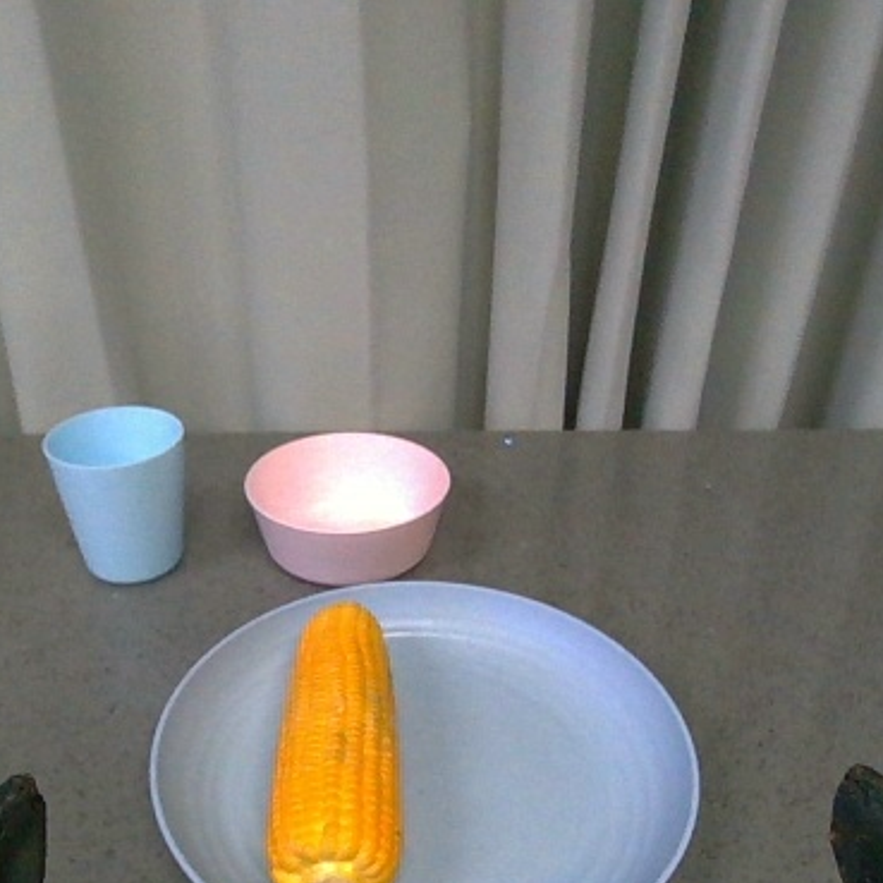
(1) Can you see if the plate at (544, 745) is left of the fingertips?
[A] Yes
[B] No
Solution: [B] No
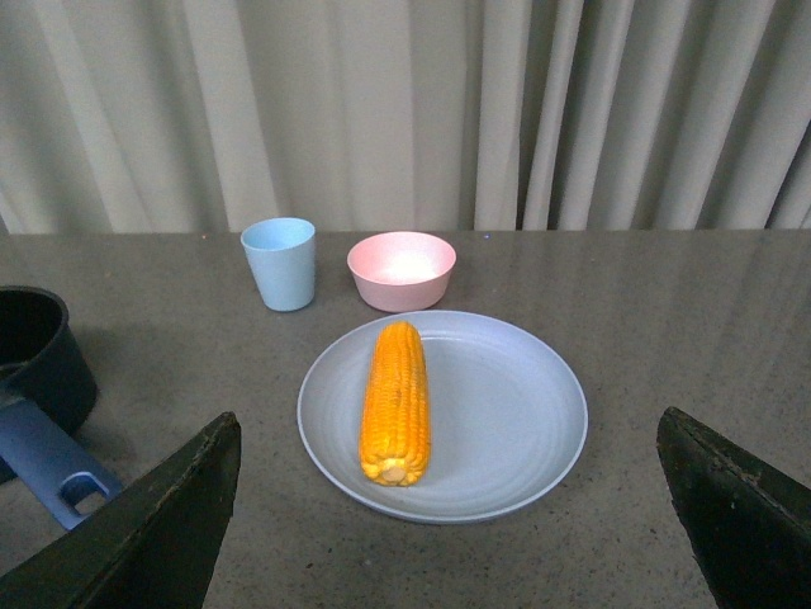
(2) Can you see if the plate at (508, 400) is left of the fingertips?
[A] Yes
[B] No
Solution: [B] No
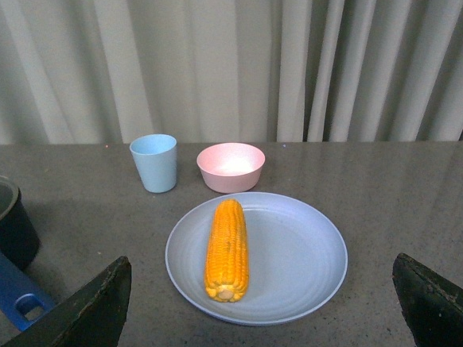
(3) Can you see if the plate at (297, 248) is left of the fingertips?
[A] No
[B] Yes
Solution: [A] No
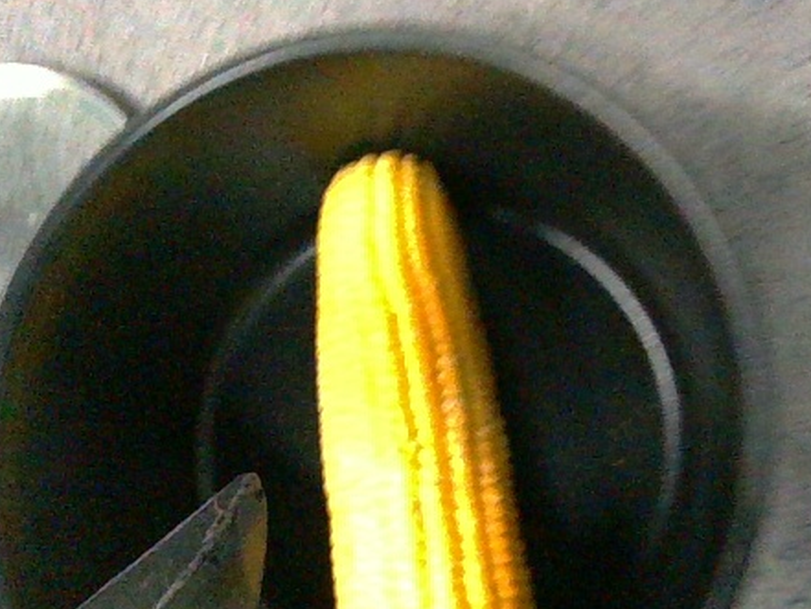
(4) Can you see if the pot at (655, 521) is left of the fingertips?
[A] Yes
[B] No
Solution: [B] No
